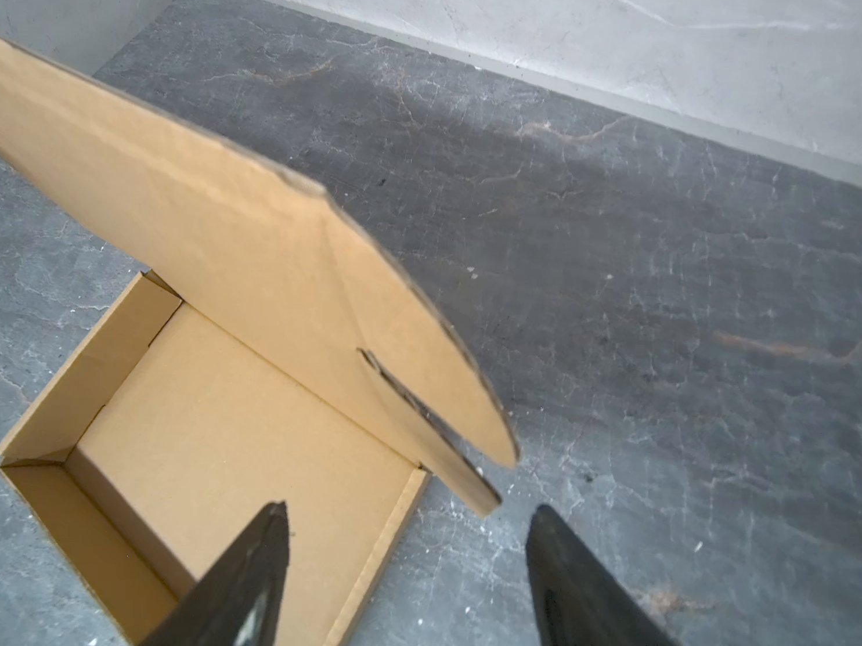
Query: Along the gripper's pointing direction, would the box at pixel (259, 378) lie beyond a 40 cm advance? Reply YES or NO.
Result: NO
Query: Looking at the gripper, is the box off to its left or its right?
Result: left
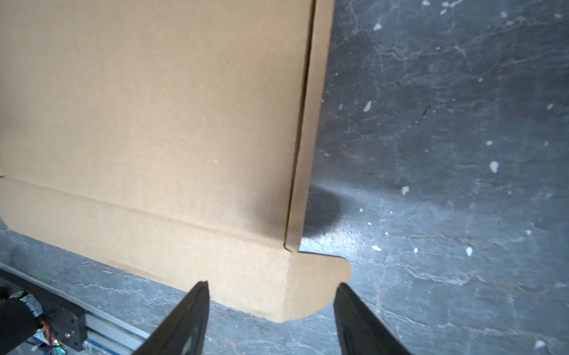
Query: Along the gripper's pointing direction, would the cardboard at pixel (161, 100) lie beyond a 10 cm advance? Reply YES or NO.
Result: NO
Query: Looking at the gripper, is the small ear off to its left or its right?
Result: right
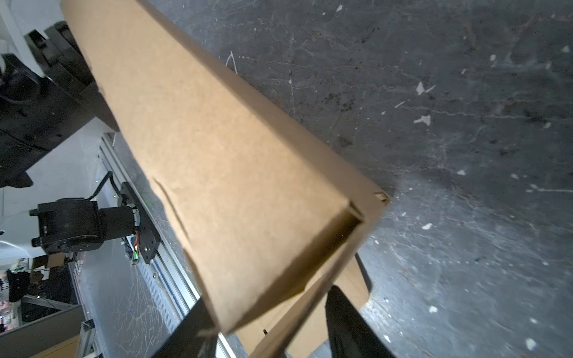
Query: Looking at the gripper, is the cardboard at pixel (223, 185) off to its left or its right?
Result: left
